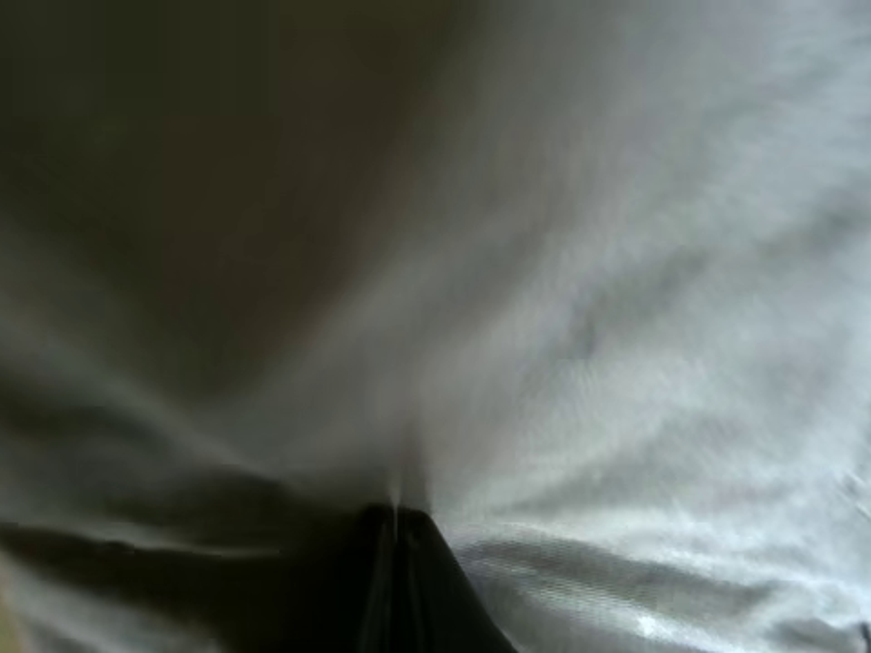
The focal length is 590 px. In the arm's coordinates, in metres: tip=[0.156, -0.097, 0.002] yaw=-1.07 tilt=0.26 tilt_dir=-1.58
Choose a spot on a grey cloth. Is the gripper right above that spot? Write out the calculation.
Grey cloth: pixel (280, 262)
Where the gripper would land: (372, 461)
Error right in the picture ≈ -0.012 m
Error up in the picture ≈ 0.041 m
Picture right, in the arm's axes = (cos(yaw), sin(yaw)) = (cos(-1.07), sin(-1.07)) = (0.480, -0.877)
Picture up, in the arm's axes = (-sin(yaw), cos(yaw)) = (0.877, 0.480)
Move = error right * picture right + error up * picture up = -0.012 * (0.480, -0.877) + 0.041 * (0.877, 0.480) = (0.030, 0.030) m
New position = tip + move = (0.156, -0.097) + (0.030, 0.030) = (0.186, -0.067) m
Length of the move = sqrt(0.030^2 + 0.030^2) = 0.042 m
Lined up (within 0.02 m)? 0.042 >= 0.02, so no
